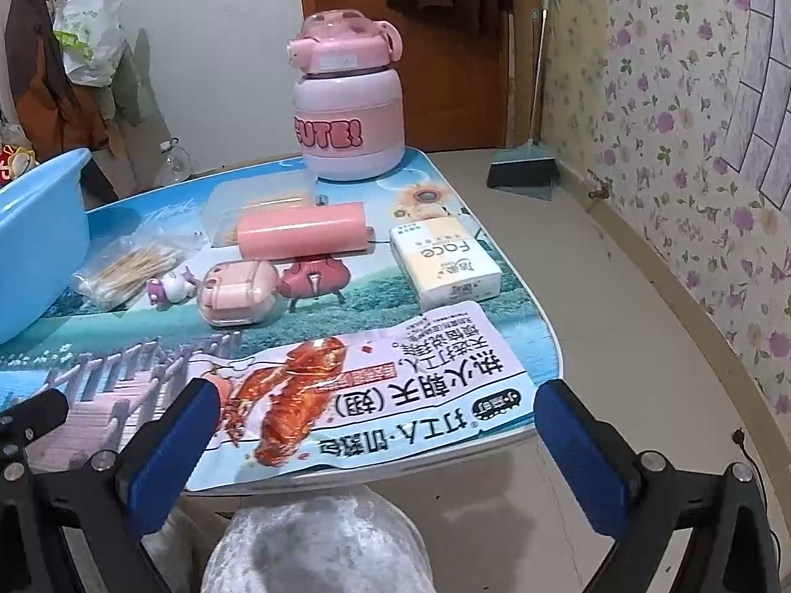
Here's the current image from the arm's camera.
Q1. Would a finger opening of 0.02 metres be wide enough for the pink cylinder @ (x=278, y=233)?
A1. No.

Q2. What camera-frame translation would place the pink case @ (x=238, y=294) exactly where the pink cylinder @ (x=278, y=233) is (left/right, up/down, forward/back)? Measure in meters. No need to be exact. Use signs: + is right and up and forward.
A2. [+0.01, +0.04, +0.05]

